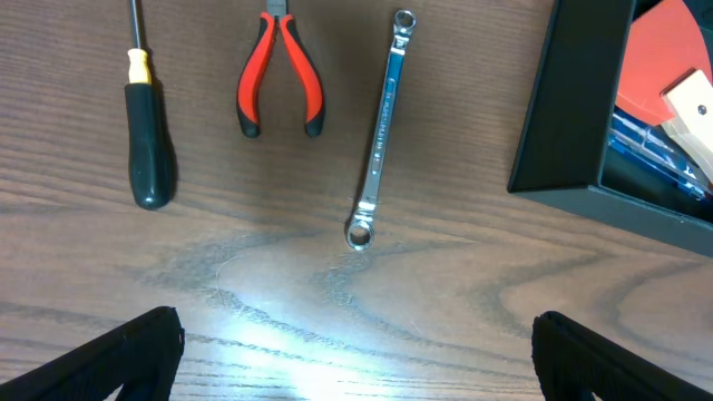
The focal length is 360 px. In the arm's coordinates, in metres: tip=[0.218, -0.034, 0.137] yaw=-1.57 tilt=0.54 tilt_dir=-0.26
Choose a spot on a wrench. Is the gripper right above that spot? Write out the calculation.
Wrench: pixel (360, 228)
Where the gripper would land: (323, 266)
Offset right in the picture ≈ 0.025 m
Offset up in the picture ≈ 0.025 m
Picture right, in the arm's axes = (cos(yaw), sin(yaw)) = (cos(-1.57), sin(-1.57)) = (0.001, -1.000)
Picture up, in the arm's axes = (-sin(yaw), cos(yaw)) = (1.000, 0.001)
Move = offset right × picture right + offset up × picture up = 0.025 × (0.001, -1.000) + 0.025 × (1.000, 0.001) = (0.025, -0.025) m
New position = tip + move = (0.218, -0.034) + (0.025, -0.025) = (0.243, -0.059) m
Length of the move = √(0.025² + (-0.025)²) = 0.035 m
Lined up (within 0.02 m)? 0.035 ≥ 0.02, so no
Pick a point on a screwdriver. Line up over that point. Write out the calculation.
Screwdriver: pixel (152, 176)
Where the gripper would land: (323, 266)
Offset right in the picture ≈ -0.102 m
Offset up in the picture ≈ 0.054 m
Picture right, in the arm's axes = (cos(yaw), sin(yaw)) = (cos(-1.57), sin(-1.57)) = (0.001, -1.000)
Picture up, in the arm's axes = (-sin(yaw), cos(yaw)) = (1.000, 0.001)
Move = offset right × picture right + offset up × picture up = -0.102 × (0.001, -1.000) + 0.054 × (1.000, 0.001) = (0.054, 0.102) m
New position = tip + move = (0.218, -0.034) + (0.054, 0.102) = (0.272, 0.068) m
Length of the move = √(0.054² + 0.102²) = 0.115 m
Lined up before moving (within 0.02 m)? 0.115 ≥ 0.02, so no
